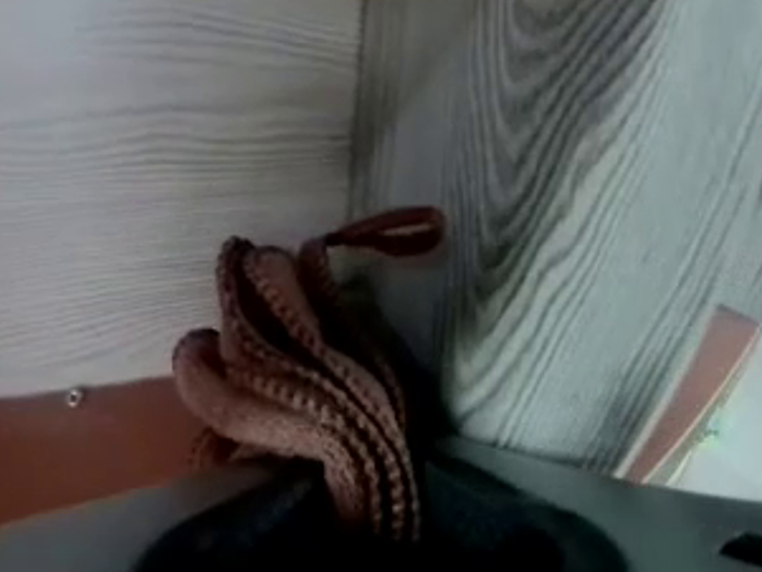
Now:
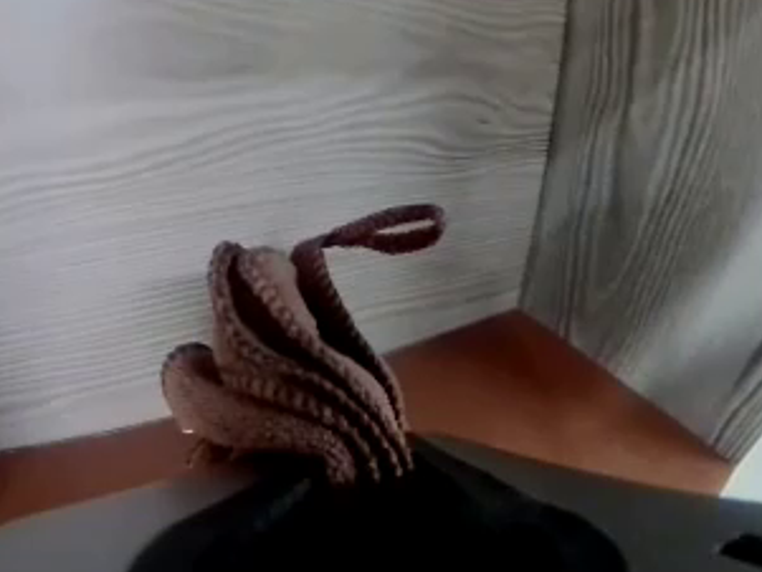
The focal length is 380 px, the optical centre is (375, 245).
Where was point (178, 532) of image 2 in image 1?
on the gripper
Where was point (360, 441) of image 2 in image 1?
on the gripper
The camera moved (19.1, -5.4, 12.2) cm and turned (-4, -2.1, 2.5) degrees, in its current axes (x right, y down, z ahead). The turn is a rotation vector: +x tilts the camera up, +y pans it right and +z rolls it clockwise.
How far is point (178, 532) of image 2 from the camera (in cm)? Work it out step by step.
In image 1: it moves with the camera, so can't triangulate
Depth by eye: about 5.7 cm
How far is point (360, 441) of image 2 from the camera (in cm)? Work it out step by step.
In image 1: it moves with the camera, so can't triangulate
Depth by eye: about 9.1 cm
